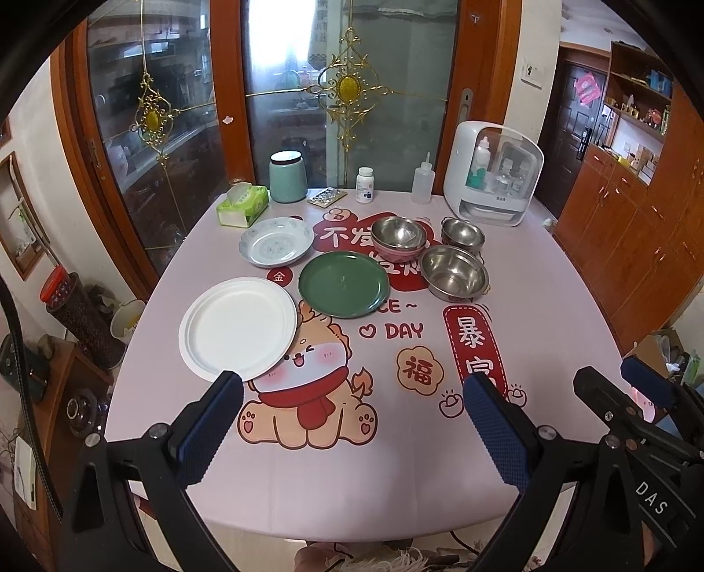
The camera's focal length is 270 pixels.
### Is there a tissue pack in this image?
Yes.

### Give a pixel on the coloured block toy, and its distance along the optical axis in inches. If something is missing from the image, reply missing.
missing

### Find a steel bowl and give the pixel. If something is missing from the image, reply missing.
x=396, y=231

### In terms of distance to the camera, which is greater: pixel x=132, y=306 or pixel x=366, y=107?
Pixel x=132, y=306.

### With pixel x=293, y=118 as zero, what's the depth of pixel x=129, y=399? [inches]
About -12.6 inches.

